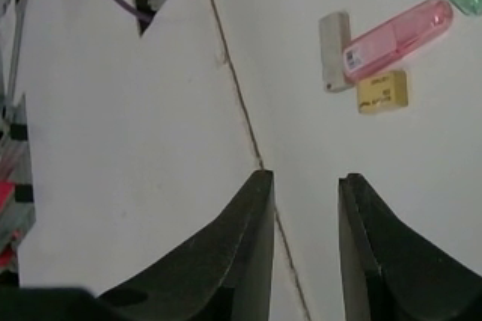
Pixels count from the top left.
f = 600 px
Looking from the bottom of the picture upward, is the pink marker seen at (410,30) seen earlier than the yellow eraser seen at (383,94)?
no

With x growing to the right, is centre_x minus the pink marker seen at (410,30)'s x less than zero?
yes

